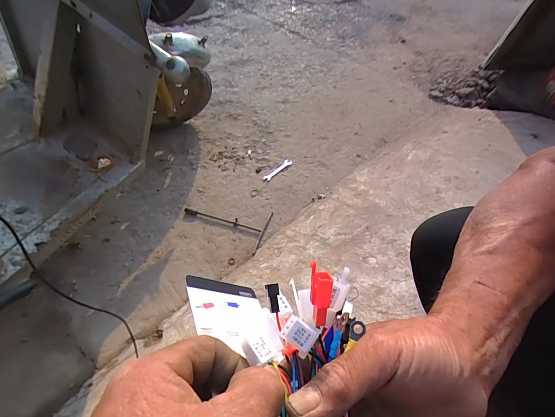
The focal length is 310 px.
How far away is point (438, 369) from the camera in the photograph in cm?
17.2

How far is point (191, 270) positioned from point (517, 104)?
163.4cm

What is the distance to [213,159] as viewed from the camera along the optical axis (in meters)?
1.263

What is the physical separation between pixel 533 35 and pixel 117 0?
158.8 centimetres

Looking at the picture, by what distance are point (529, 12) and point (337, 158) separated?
92.8cm

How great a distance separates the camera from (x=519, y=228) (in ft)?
0.872

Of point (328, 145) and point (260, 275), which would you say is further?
point (328, 145)

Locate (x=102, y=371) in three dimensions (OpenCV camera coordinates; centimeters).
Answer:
(-40.2, 37.4, 71.9)

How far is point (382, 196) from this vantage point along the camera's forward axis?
3.420ft

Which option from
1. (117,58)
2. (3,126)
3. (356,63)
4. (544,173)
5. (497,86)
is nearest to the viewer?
(544,173)

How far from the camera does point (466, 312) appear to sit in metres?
0.212

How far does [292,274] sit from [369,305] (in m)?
0.212

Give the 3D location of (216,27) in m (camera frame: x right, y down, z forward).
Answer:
(-0.443, -1.324, 2.290)

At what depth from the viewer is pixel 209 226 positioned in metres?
1.015

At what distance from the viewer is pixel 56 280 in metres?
0.901

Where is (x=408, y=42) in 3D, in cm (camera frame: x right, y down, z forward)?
(97.3, -123.1, 231.9)

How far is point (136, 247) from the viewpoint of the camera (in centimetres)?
97.3

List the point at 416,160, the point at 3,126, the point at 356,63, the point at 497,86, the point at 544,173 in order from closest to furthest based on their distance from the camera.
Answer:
the point at 544,173
the point at 3,126
the point at 416,160
the point at 497,86
the point at 356,63

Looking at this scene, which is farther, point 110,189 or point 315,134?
point 315,134

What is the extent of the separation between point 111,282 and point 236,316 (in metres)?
0.785

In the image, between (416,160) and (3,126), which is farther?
(416,160)

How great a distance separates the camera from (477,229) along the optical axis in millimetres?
287

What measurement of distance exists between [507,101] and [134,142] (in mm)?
1679
